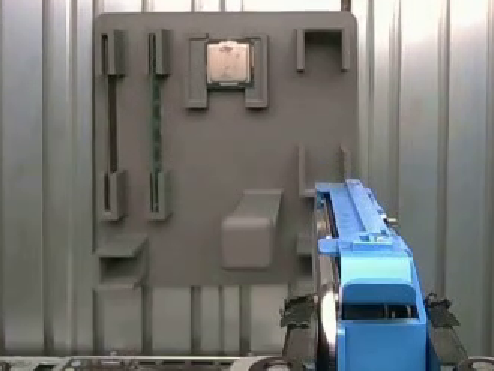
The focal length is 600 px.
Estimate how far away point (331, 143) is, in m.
0.467
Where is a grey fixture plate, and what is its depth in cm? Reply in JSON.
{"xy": [231, 183], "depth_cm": 46.7}
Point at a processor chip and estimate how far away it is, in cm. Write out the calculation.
Position in the image: (227, 63)
Edge pixels: (228, 39), (228, 87)
Span in the image = 87 - 39 = 48 px
Physical span: about 3.6 cm
Depth = focal length * physical span / span in the image = 600 * 3.6 / 48 = 45.0 cm
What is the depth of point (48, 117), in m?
0.470
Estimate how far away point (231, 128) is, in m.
0.464
